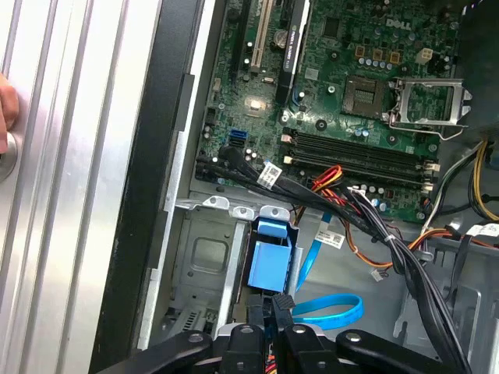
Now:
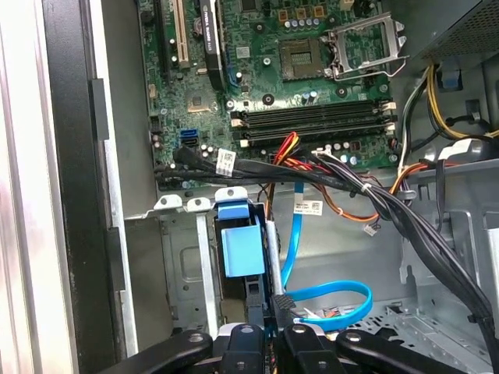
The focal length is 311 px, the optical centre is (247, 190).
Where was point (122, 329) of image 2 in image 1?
[143, 302]
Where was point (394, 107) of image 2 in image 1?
[437, 169]
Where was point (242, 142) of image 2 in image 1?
[286, 158]
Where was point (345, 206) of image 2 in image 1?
[361, 246]
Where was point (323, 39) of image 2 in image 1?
[391, 84]
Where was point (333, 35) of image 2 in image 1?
[401, 84]
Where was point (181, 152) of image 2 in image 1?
[229, 151]
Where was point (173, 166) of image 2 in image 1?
[215, 160]
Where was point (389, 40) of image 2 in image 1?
[453, 106]
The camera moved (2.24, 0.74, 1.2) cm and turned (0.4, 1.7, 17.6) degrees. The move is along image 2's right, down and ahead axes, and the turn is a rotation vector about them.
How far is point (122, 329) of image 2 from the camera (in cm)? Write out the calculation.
Same point in image 1: (143, 302)
Lens distortion: small
Corrected for the turn = (143, 302) rotated by (-0.4, -1.7, -17.6) degrees = (172, 333)
Shift in x = 172 − 122 = 50 px
Pixels from centre = 172 − 247 = -75 px
Depth = (focal length × move right − pixels from centre × move ahead) / shift = (311 × 2.24 − (-75) × 1.2) / 50 = (696.64 − (-90)) / 50 = 786.64 / 50 = 15.7 cm
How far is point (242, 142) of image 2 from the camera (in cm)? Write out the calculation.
Same point in image 1: (286, 158)
Lens distortion: small
Corrected for the turn = (286, 158) rotated by (-0.4, -1.7, -17.6) degrees = (266, 151)
Shift in x = 266 − 242 = 24 px
Pixels from centre = 266 − 247 = 19 px
Depth = (focal length × move right − pixels from centre × move ahead) / shift = (311 × 2.24 − 19 × 1.2) / 24 = (696.64 − 22.8) / 24 = 673.84 / 24 = 28.1 cm
